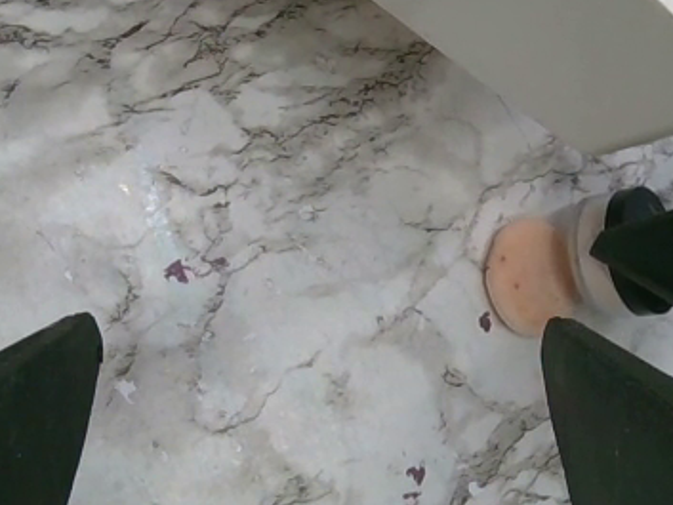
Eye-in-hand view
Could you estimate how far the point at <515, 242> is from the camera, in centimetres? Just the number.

36.1

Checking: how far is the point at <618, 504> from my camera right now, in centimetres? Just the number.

10.8

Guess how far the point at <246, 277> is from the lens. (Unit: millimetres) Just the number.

296

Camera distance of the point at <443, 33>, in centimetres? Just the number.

25.0

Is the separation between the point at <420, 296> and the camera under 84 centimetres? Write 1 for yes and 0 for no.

1

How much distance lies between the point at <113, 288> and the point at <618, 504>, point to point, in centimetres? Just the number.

20.2

